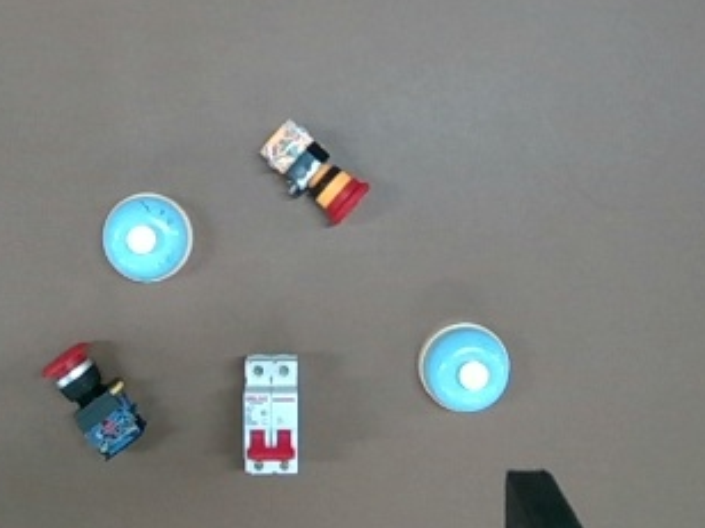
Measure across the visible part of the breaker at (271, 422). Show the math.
Real span ≈ 7.8 cm
Edges: (271, 355), (271, 474)
Span in pixels = 474 − 355 = 119 px
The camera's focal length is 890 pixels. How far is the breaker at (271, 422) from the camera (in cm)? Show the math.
Depth = focal length × real span ÷ span in pixels = 890 × 7.8 ÷ 119 = 58.3 cm
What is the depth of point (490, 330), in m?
0.648
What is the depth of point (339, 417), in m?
0.645
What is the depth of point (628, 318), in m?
0.649
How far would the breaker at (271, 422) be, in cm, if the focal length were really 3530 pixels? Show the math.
Depth = focal length × real span ÷ span in pixels = 3530 × 7.8 ÷ 119 = 231.4 cm
